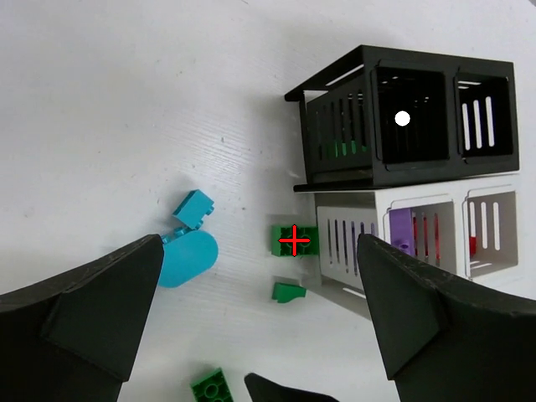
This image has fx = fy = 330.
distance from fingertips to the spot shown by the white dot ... 25 centimetres
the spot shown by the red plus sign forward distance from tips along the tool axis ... 11 centimetres
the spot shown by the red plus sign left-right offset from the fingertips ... Right: 3 centimetres
